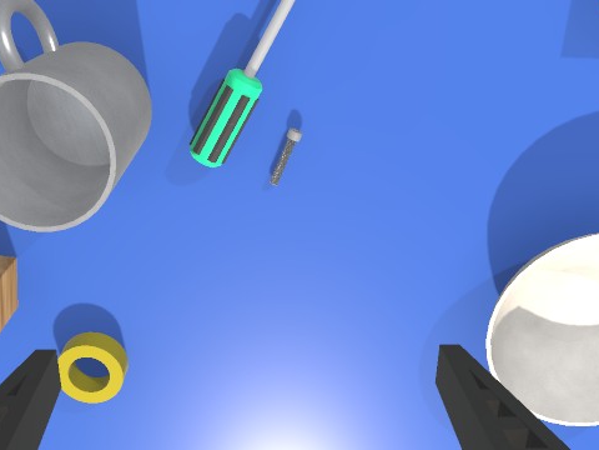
Where is the roll of tape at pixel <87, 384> relative to my fingertips, in my own frame? In cm, please. Round it. Answer in a sentence. -> The roll of tape is 13 centimeters to the left, 23 centimeters down and 32 centimeters forward.
The gripper needs to line up with the bolt; what side-to-side move does that take? In cm, please. Round it. Tell me briefly. -> I'd say 3 centimeters to the right.
Fingertips to the mug: how far? In cm, please. Round it. Tell me briefly. -> roughly 35 centimeters
What planar nudge makes the fingers point straight at the spot at pixel <305, 435>? In cm, please. Round it. Tell me briefly. -> Translate 5 centimeters to the right and 29 centimeters down.
